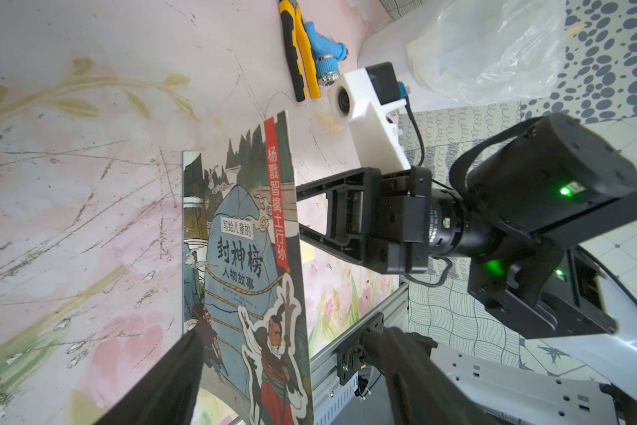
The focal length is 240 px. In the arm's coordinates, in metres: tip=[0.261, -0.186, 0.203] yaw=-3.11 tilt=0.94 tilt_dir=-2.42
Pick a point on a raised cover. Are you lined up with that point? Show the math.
Raised cover: pixel (245, 258)
Going straight down, the gripper lands at: (150, 276)
Offset right in the picture: about 0.031 m
Offset up in the picture: about 0.022 m
Picture right, in the arm's axes = (cos(yaw), sin(yaw)) = (cos(-3.11), sin(-3.11)) = (-1.000, -0.032)
Picture up, in the arm's axes = (-sin(yaw), cos(yaw)) = (0.032, -1.000)
Move = offset right * picture right + offset up * picture up = 0.031 * (-1.000, -0.032) + 0.022 * (0.032, -1.000) = (-0.030, -0.023) m
Goal = tip + move = (0.261, -0.186) + (-0.030, -0.023) = (0.231, -0.209) m
Length of the move = sqrt((-0.030)^2 + (-0.023)^2) = 0.038 m
Lined up (within 0.02 m)? 0.038 >= 0.02, so no
